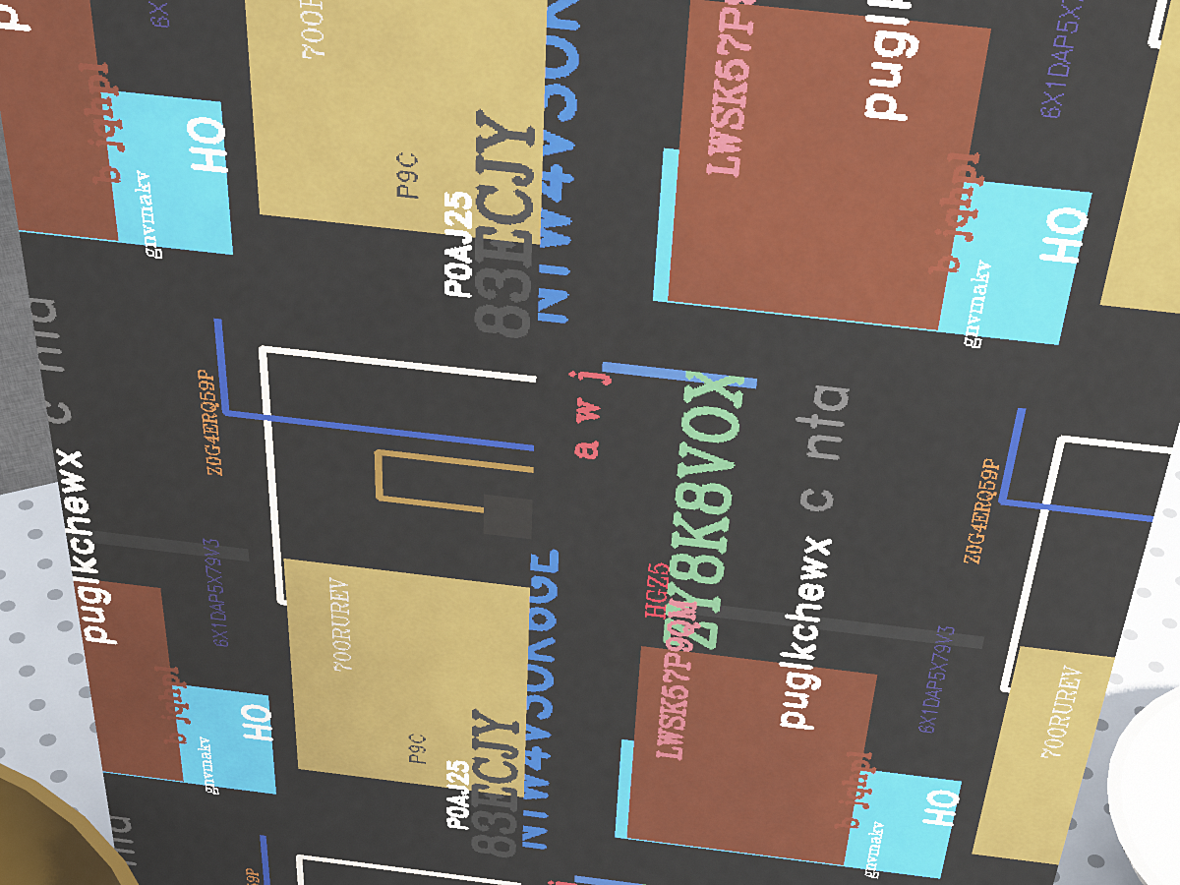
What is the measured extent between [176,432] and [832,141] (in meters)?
0.128

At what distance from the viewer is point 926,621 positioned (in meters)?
0.393

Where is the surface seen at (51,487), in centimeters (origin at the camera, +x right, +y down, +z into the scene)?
(-14.3, 1.2, 59.4)

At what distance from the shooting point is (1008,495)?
0.372 meters

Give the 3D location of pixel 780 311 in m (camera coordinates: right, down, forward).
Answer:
(0.030, -0.021, 0.354)

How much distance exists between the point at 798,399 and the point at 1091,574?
2.42 inches

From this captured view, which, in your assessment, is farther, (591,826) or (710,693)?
(591,826)

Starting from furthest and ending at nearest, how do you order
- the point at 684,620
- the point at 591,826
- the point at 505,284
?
the point at 591,826 > the point at 684,620 > the point at 505,284

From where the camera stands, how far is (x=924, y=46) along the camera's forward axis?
32.0cm

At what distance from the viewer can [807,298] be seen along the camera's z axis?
351 mm

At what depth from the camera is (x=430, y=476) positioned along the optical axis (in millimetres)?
386

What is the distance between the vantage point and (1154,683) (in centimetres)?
55.5

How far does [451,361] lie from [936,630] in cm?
9.9

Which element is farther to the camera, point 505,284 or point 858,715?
point 858,715

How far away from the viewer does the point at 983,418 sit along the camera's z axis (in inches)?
14.26

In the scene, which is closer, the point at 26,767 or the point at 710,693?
the point at 710,693

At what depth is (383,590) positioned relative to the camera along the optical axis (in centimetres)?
40.5

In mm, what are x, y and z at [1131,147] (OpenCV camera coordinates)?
(79, -43, 326)

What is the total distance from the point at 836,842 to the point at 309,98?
0.184m

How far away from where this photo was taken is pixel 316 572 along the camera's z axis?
0.405m

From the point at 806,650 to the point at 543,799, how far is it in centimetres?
6.8

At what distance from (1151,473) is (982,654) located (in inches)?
1.98

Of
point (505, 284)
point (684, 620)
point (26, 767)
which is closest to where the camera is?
point (505, 284)
